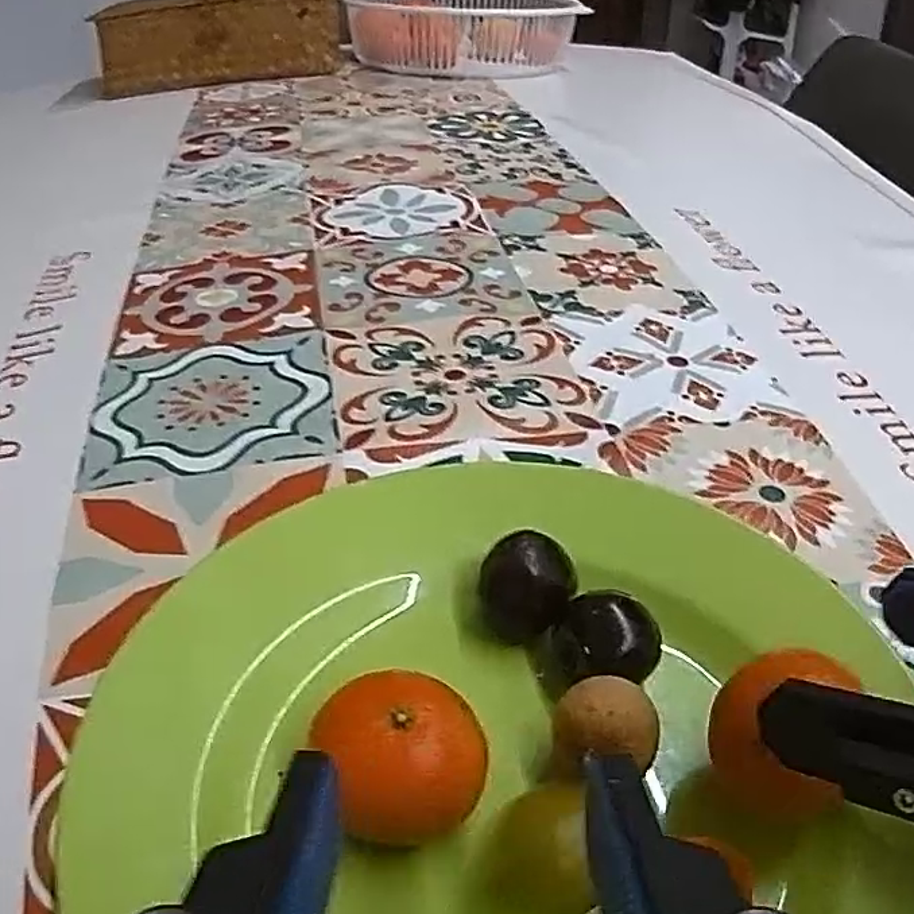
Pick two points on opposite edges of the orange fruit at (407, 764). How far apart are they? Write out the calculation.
Real span ≈ 3.9 cm
Edges: (371, 673), (436, 837)
Span in pixels = √((436 - 371)² + (837 - 673)²) = 176 px
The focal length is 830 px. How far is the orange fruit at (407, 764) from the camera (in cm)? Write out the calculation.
Distance = focal length · real span / span in pixels = 830 · 3.9 / 176 = 18.4 cm
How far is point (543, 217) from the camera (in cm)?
45.4
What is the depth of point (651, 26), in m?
1.834
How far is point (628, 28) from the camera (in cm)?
191.4
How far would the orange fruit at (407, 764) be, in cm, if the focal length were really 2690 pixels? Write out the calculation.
Distance = focal length · real span / span in pixels = 2690 · 3.9 / 176 = 59.6 cm
